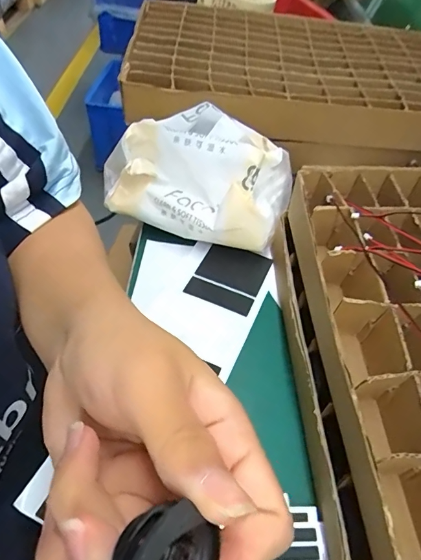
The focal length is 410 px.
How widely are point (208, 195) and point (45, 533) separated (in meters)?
0.287

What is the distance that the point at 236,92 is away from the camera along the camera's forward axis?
1.342 feet

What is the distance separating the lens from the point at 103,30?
68.47 inches

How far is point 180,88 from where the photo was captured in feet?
1.322

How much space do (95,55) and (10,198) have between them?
1.913 m

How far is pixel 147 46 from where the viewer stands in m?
0.456

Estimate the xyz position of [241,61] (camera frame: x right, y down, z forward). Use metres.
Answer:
(0.035, -0.247, 0.457)

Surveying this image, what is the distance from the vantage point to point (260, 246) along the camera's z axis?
356 mm

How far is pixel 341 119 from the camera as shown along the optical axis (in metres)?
0.425

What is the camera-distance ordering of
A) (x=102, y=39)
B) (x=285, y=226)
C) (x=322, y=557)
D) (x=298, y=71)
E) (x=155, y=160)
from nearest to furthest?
1. (x=322, y=557)
2. (x=285, y=226)
3. (x=155, y=160)
4. (x=298, y=71)
5. (x=102, y=39)

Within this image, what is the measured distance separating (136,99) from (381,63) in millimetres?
305

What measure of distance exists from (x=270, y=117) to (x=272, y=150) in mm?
82

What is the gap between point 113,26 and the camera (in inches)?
66.27

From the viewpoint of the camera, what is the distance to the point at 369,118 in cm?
42.5

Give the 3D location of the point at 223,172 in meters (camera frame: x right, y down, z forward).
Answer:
(0.011, -0.090, 0.340)

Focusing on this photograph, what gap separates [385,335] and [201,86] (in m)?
0.304

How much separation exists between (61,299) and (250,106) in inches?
12.40

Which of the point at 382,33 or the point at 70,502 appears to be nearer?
the point at 70,502

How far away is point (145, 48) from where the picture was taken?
0.457 metres

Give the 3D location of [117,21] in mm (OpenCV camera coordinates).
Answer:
(-380, -1060, 1657)

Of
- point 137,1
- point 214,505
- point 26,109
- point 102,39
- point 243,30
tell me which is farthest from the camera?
point 102,39

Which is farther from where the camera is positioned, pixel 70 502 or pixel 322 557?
pixel 322 557

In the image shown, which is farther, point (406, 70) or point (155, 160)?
point (406, 70)
